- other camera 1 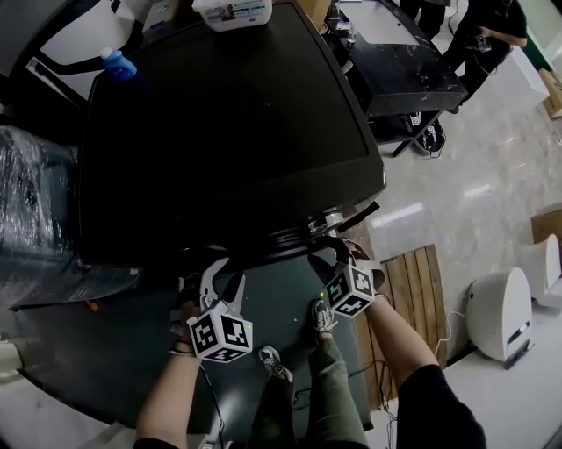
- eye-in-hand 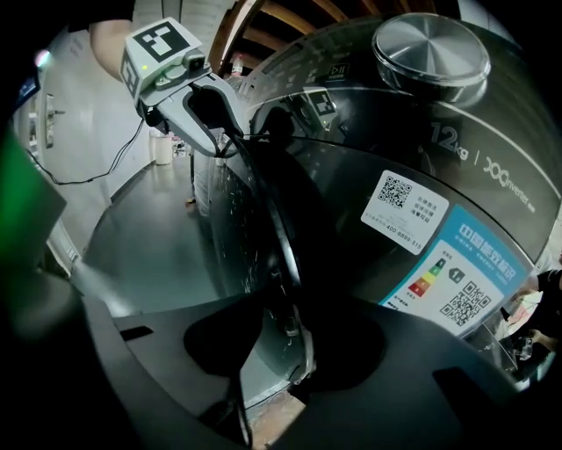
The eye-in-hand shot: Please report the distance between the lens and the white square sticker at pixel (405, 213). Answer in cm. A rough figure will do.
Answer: about 6cm
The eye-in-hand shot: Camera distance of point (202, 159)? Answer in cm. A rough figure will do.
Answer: about 73cm
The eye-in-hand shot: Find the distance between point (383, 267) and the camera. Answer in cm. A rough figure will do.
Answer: about 7cm
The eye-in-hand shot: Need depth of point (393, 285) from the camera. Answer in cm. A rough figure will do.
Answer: about 7cm
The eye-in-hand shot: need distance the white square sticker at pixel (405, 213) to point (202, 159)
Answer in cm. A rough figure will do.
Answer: about 98cm
